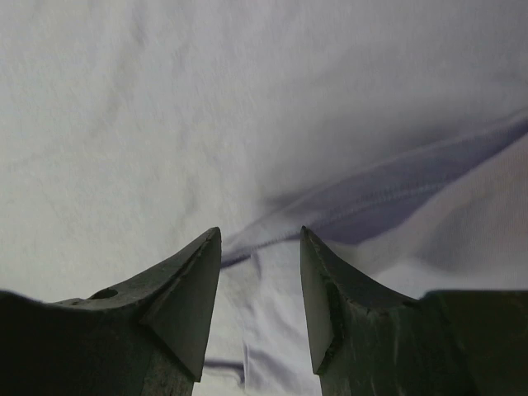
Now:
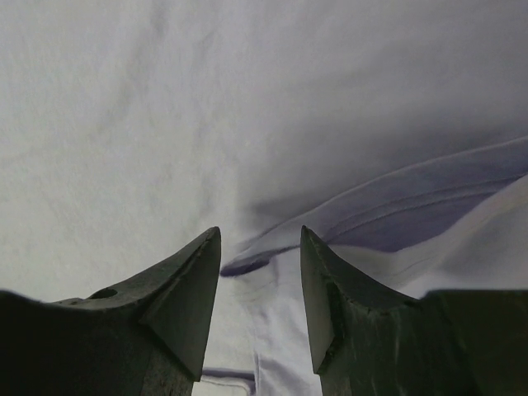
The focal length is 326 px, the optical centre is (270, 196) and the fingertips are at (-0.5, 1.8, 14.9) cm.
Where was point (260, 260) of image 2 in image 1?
[243, 255]
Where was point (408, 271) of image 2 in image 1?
[376, 262]
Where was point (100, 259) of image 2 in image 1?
[99, 256]
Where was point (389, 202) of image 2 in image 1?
[361, 197]
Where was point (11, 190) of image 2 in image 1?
[17, 192]
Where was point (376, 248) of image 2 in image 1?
[348, 242]
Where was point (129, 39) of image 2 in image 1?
[114, 50]
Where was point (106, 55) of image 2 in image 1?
[94, 66]
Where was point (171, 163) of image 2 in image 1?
[157, 165]
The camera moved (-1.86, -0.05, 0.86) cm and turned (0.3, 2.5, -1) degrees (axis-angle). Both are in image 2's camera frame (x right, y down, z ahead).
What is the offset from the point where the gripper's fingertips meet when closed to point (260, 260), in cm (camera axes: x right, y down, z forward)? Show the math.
Match in image 1: (243, 255)
Lens distortion: small
With the camera's turn undone = (243, 255) rotated by (-0.3, -2.5, 1) degrees = (228, 256)
Shift in x = 228 − 260 = -32 px
Pixels from centre = 228 − 270 = -42 px
Depth = (focal length × move right − pixels from centre × move ahead) ÷ shift = (326 × (-1.86) − (-42) × 0.86) ÷ (-32) = (-606.36 − (-36.12)) ÷ (-32) = -570.24 ÷ (-32) = 17.8 cm
Right of the camera = (x − centre x) × depth ÷ focal length = (260 − 270) × 17.8 ÷ 326 = -0.5 cm
Down from the camera = (y − centre y) × depth ÷ focal length = (260 − 196) × 17.8 ÷ 326 = 3.5 cm
Offset = (right, down, depth) − fingertips = (-0.5, 3.5, 17.8) − (-0.5, 1.8, 14.9) = (0.0, 1.7, 2.9) cm
Between the fingers? no
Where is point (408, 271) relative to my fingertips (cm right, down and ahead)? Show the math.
Match in image 1: (376, 262)
Lens distortion: small
With the camera's turn undone = (376, 262) rotated by (-0.3, -2.5, 1) degrees = (359, 265)
Shift in x = 359 − 408 = -49 px
Pixels from centre = 359 − 270 = 89 px
Depth = (focal length × move right − pixels from centre × move ahead) ÷ shift = (326 × (-1.86) − 89 × 0.86) ÷ (-49) = (-606.36 − 76.54) ÷ (-49) = -682.9 ÷ (-49) = 13.9 cm
Right of the camera = (x − centre x) × depth ÷ focal length = (408 − 270) × 13.9 ÷ 326 = 5.9 cm
Down from the camera = (y − centre y) × depth ÷ focal length = (271 − 196) × 13.9 ÷ 326 = 3.2 cm
Offset = (right, down, depth) − fingertips = (5.9, 3.2, 13.9) − (-0.5, 1.8, 14.9) = (6.4, 1.4, -1.0) cm
Between the fingers? no
